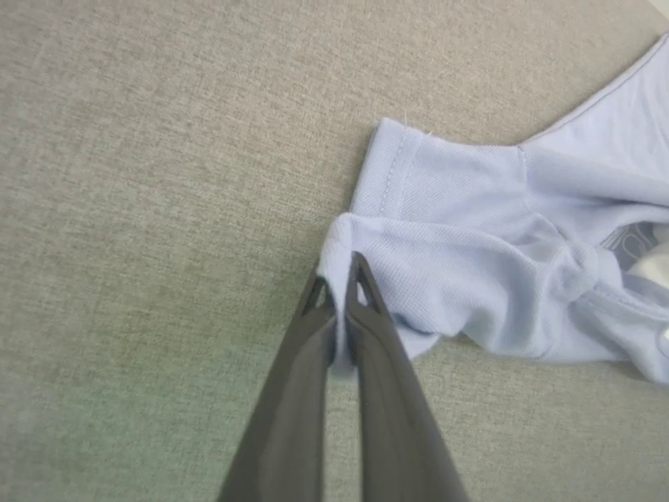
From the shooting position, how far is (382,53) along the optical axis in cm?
14.9

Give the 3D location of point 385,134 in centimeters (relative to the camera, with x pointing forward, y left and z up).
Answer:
(13.6, -2.1, 4.7)

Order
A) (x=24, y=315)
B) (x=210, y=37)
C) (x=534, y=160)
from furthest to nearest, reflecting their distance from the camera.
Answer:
(x=534, y=160)
(x=210, y=37)
(x=24, y=315)

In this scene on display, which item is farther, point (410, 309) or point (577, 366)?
point (577, 366)

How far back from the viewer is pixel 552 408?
0.538 feet

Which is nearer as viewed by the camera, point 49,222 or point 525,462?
point 49,222

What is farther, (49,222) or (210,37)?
(210,37)

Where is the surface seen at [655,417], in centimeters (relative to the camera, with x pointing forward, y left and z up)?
(19.4, -18.7, -9.7)

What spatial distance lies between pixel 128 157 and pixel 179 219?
0.084 ft

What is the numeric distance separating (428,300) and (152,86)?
118 mm

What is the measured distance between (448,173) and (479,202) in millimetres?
20

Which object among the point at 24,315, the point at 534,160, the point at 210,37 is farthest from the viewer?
the point at 534,160

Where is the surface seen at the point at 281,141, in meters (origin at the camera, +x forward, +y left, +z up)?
(0.126, 0.020, 0.041)

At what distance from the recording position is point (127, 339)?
0.10 meters

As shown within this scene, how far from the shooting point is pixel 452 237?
123 mm

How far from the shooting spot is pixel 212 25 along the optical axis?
0.12 metres

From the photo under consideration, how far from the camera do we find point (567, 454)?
0.17 meters

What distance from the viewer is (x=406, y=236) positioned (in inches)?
4.70

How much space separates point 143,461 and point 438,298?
0.11m

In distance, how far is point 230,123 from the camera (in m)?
0.12

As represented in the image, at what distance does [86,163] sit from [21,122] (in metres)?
0.02

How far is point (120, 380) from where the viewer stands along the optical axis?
0.338ft

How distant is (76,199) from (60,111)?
2.9 cm
